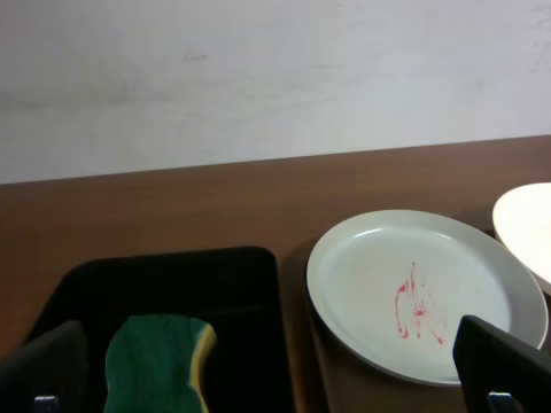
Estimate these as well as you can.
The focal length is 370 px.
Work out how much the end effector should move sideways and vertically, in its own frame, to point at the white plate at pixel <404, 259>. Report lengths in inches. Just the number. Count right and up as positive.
[5.0, -5.3]
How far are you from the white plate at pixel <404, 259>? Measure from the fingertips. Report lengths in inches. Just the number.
11.7
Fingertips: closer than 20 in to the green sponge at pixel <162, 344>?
Yes.
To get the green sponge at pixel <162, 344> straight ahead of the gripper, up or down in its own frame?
down
